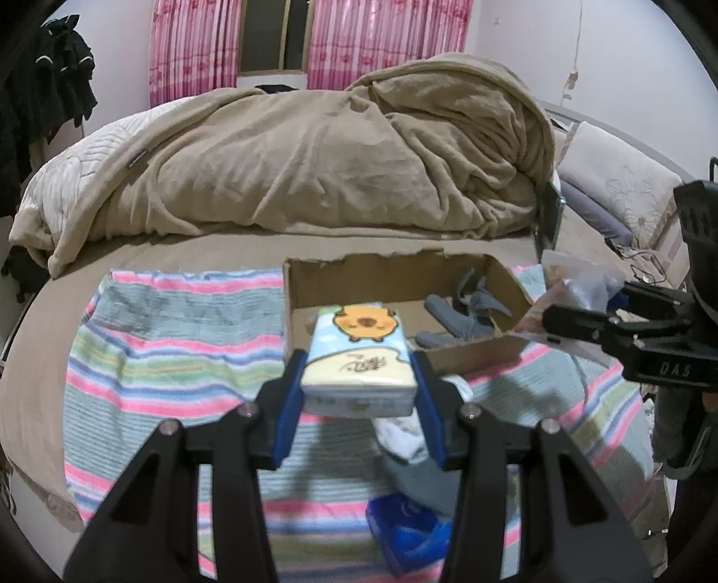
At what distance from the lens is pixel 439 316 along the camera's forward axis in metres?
0.311

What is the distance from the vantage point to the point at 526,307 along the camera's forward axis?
0.265m

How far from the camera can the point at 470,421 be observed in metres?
0.069

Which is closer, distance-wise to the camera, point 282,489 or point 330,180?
point 282,489

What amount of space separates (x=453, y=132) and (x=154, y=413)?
24.66 inches

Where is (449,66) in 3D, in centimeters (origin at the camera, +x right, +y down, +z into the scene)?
(17.8, -42.9, 37.3)

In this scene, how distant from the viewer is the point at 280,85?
102.2cm

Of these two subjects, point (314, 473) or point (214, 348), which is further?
point (214, 348)

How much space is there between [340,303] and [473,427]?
0.814 ft

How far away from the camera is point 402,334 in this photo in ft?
0.421

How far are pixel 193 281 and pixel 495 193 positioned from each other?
58.8 cm

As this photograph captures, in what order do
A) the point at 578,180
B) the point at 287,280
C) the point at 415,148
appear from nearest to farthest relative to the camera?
the point at 287,280
the point at 415,148
the point at 578,180

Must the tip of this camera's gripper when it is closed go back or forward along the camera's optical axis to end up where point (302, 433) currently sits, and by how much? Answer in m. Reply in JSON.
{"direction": "forward", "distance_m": 0.071}

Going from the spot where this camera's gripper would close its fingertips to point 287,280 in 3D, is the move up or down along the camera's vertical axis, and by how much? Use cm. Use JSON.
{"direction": "up", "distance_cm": 4.4}

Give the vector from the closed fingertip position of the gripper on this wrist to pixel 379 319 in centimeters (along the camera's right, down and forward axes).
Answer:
(1.2, -2.0, 1.0)

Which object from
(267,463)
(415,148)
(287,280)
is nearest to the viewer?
(267,463)

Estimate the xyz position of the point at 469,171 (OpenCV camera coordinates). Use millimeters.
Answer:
(216, -229, 464)

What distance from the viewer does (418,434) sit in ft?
0.612

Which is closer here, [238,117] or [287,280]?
[287,280]

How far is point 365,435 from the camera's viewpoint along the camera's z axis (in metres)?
0.208

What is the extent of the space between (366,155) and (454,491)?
46.8 cm

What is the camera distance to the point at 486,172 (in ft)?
1.573

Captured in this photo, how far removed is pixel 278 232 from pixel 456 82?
17.62 inches

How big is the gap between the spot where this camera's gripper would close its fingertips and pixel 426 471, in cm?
11.1

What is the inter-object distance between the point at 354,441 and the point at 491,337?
0.474ft

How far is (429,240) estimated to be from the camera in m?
0.510

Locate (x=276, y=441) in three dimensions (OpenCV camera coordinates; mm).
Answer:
(-23, 43, 67)
